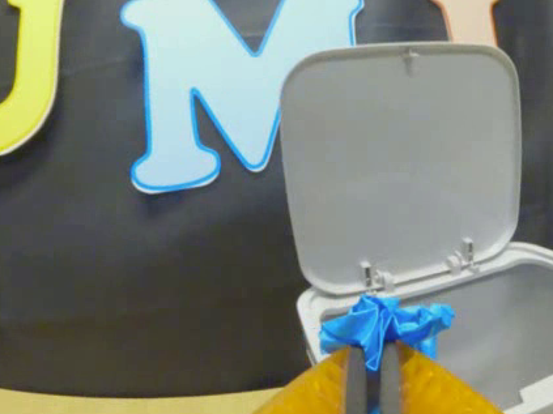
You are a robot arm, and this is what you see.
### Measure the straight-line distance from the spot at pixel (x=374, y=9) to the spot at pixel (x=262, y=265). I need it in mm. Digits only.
572

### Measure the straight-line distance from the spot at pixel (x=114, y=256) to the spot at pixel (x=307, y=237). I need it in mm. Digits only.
475

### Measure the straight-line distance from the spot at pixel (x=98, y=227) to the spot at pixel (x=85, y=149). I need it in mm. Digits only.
149

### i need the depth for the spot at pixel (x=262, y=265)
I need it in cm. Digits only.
70.7

